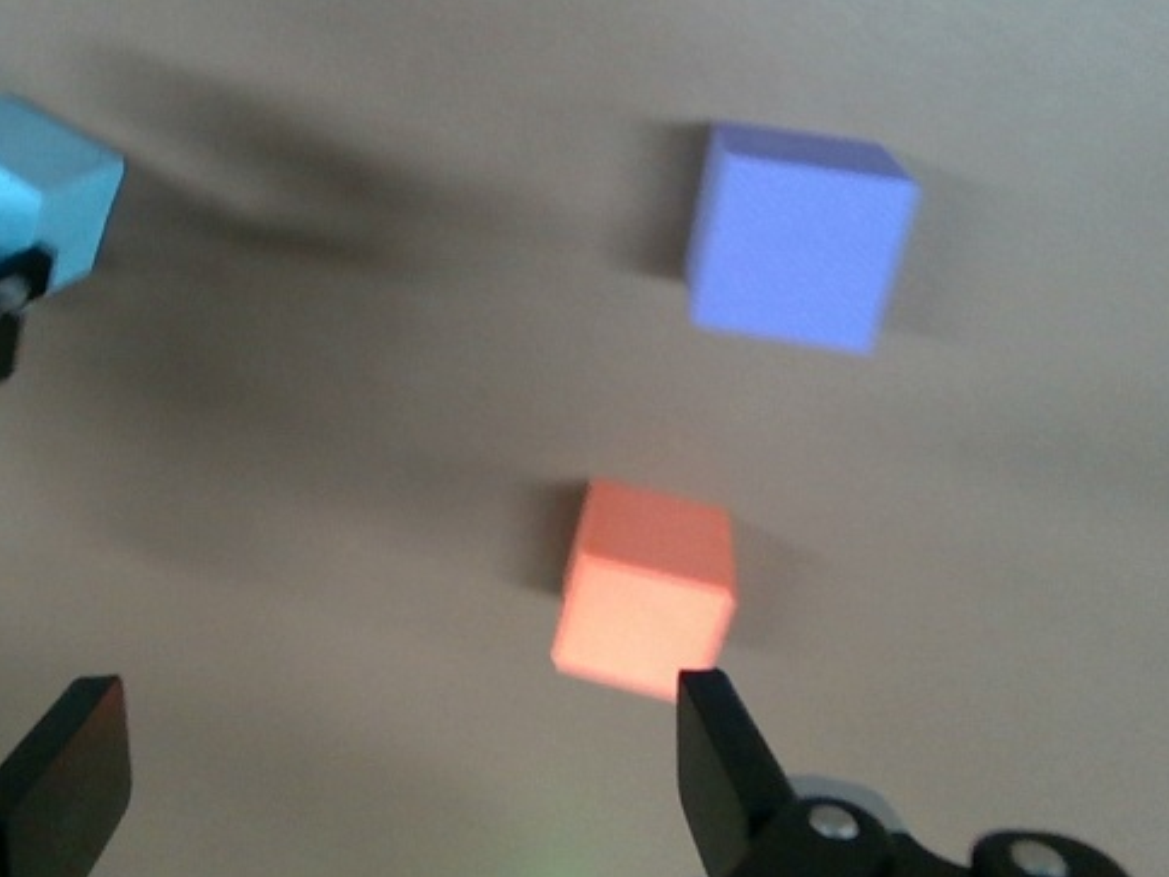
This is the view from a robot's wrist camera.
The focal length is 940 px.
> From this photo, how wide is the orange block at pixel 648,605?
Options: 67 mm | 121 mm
67 mm
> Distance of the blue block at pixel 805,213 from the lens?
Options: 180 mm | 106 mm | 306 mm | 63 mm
306 mm
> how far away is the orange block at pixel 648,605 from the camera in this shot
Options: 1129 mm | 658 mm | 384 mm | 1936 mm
384 mm
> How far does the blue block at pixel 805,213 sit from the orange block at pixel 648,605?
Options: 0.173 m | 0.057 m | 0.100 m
0.173 m
